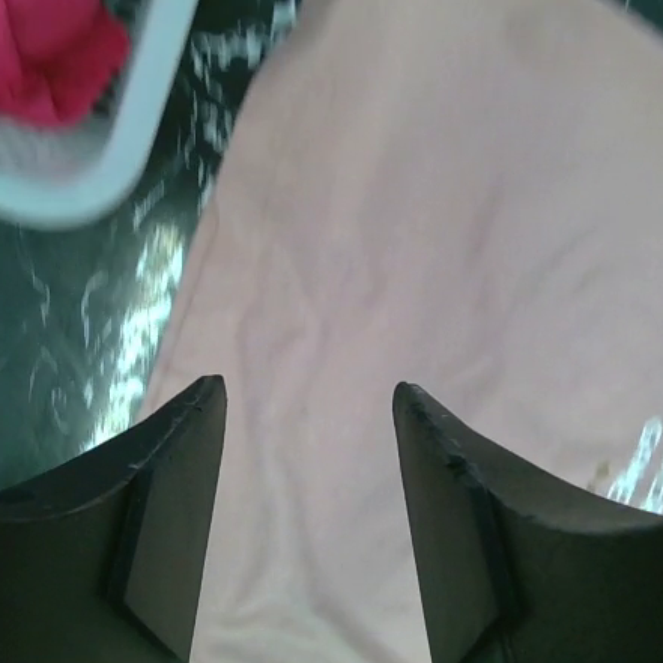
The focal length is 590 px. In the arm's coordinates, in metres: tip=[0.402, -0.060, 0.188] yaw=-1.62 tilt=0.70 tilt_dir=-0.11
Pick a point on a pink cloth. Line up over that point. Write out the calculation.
Pink cloth: pixel (17, 36)
Going straight down, the gripper lands at: (296, 306)
Offset right in the image: about -0.118 m
Offset up in the image: about 0.120 m
Image right, in the arm's axes = (cos(yaw), sin(yaw)) = (cos(-1.62), sin(-1.62)) = (-0.049, -0.999)
Image up, in the arm's axes = (-sin(yaw), cos(yaw)) = (0.999, -0.049)
Move = offset right * image right + offset up * image up = -0.118 * (-0.049, -0.999) + 0.120 * (0.999, -0.049) = (0.126, 0.112) m
New position = tip + move = (0.402, -0.060) + (0.126, 0.112) = (0.528, 0.052) m
Distance to move = sqrt(0.126^2 + 0.112^2) = 0.169 m
Already lined up (within 0.02 m)? 0.169 >= 0.02, so no
